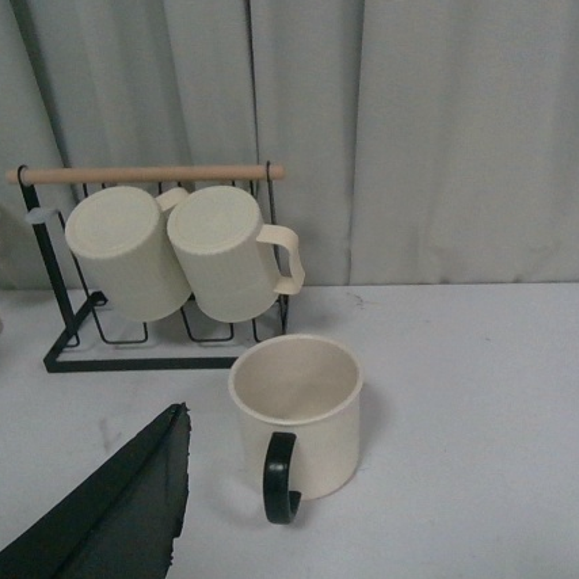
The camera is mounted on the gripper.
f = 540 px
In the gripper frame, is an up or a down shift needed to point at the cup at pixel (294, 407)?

Down.

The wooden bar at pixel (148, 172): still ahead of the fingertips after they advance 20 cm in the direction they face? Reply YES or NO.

YES.

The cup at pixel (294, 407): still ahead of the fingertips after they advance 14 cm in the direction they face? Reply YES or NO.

YES.

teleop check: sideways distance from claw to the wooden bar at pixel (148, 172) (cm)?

Left: 18.4 cm.

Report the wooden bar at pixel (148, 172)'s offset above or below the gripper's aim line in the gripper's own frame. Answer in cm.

Down: 8.3 cm.

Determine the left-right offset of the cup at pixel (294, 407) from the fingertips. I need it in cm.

Left: 5.0 cm.

